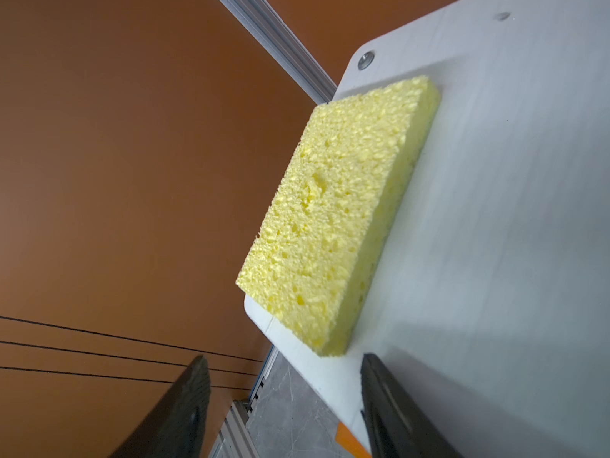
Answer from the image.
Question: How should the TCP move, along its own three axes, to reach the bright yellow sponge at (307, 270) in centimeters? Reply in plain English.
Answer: Expressed in the hand's own frame, the displacement to the bright yellow sponge is 1.2 centimetres to the right, 1.3 centimetres up and 3.6 centimetres forward.

